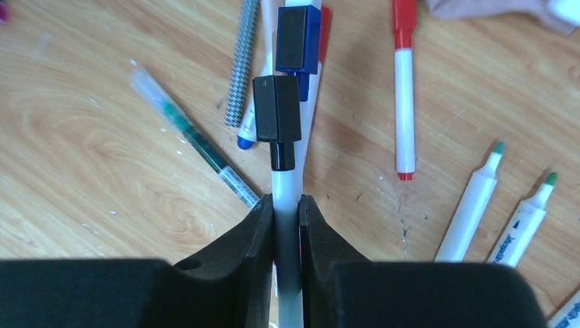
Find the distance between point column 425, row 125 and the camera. 18.6 cm
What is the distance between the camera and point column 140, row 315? 3.2 cm
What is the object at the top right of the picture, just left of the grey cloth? A white marker with a red cap
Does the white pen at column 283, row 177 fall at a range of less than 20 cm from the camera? yes
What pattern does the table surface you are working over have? Wood grain
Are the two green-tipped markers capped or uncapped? They are uncapped, with their green tips showing.
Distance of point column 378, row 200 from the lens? 19.7 cm
